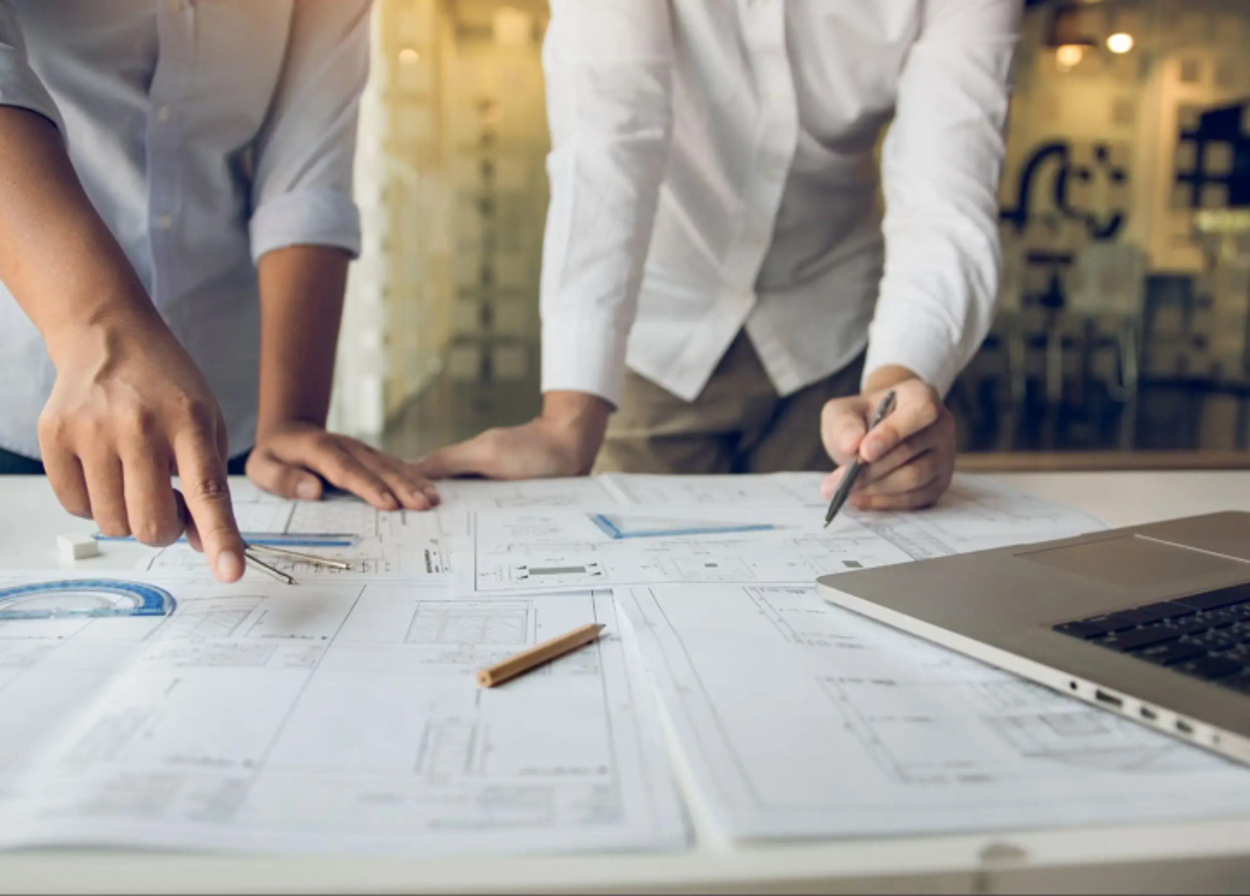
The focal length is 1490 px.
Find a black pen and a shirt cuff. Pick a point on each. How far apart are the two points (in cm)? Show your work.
Black pen: pixel (858, 461), depth ≈ 117.5 cm
Shirt cuff: pixel (306, 222), depth ≈ 135.5 cm
Difference in the image plane ≈ 52.0 cm
Depth difference = 135.5 - 117.5 = 18.0 cm
Straight-line distance = √(difference in the image plane² + depth difference²) = √(52.0² + 18.0²) = 55.0 cm
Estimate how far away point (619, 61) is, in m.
1.412
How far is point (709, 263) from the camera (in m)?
1.605
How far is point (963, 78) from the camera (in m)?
1.437
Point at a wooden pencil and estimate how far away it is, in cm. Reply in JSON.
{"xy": [539, 656], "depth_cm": 84.2}
